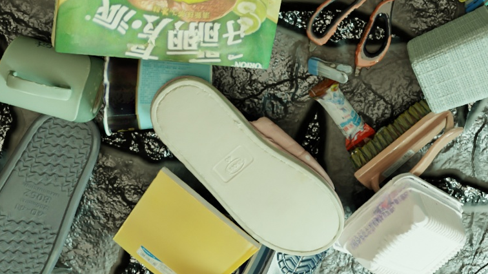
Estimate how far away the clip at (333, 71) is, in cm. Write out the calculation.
Edge pixels: (307, 63), (351, 74)
Physical size across the view ≈ 5.7 cm
Size in the image = sqrt((351 - 307)^2 + (74 - 63)^2) = 45 px
Focal length ≈ 590 px
Depth = focal length * physical size / size in the image = 590 * 5.7 / 45 = 74.7 cm
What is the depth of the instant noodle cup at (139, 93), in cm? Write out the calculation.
Edge pixels: (103, 82), (211, 82)
Physical size across the view ≈ 12.9 cm
Size in the image = 211 - 103 = 108 px
Depth = focal length * physical size / size in the image = 590 * 12.9 / 108 = 70.5 cm
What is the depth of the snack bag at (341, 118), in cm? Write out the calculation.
Edge pixels: (317, 83), (363, 143)
Physical size across the view ≈ 9.9 cm
Size in the image = sqrt((363 - 317)^2 + (143 - 83)^2) = 76 px
Depth = focal length * physical size / size in the image = 590 * 9.9 / 76 = 76.9 cm
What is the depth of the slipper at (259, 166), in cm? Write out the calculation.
Edge pixels: (155, 94), (333, 243)
Physical size across the view ≈ 27.0 cm
Size in the image = sqrt((333 - 155)^2 + (243 - 94)^2) = 232 px
Depth = focal length * physical size / size in the image = 590 * 27.0 / 232 = 68.7 cm
